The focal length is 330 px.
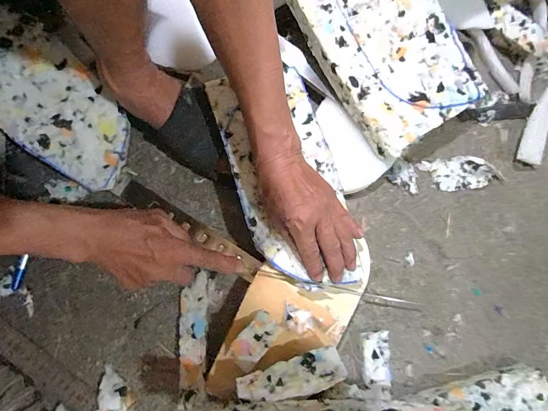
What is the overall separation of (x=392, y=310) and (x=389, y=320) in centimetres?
1.3

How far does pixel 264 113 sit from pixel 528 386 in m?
0.423

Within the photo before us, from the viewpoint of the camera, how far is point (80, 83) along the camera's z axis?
1.362 ft

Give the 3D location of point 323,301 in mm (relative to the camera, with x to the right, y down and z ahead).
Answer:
(59, 115, 400)

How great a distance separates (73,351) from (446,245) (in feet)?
1.616

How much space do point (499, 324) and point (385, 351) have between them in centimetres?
15.7

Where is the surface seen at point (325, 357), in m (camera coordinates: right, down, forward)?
(0.054, 0.161, 0.354)

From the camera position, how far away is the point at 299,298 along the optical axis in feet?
1.300

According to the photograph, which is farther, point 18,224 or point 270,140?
point 270,140

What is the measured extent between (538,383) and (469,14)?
51.3 cm

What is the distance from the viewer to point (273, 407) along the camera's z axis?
0.312m

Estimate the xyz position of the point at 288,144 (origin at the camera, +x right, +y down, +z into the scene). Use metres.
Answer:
(0.015, -0.066, 0.360)

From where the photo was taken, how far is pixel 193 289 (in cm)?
41.5

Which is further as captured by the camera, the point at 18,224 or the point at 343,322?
the point at 343,322

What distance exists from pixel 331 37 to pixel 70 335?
488 mm

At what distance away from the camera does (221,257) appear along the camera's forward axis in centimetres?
36.6

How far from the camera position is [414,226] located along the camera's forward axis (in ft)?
1.501

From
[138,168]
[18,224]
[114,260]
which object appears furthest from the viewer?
[138,168]

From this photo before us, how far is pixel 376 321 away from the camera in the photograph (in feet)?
1.388

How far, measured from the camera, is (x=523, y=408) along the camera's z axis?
378 millimetres

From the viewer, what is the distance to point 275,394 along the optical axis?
32.5 centimetres

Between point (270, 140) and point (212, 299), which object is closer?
point (270, 140)

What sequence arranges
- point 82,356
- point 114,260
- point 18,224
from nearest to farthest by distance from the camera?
1. point 18,224
2. point 114,260
3. point 82,356
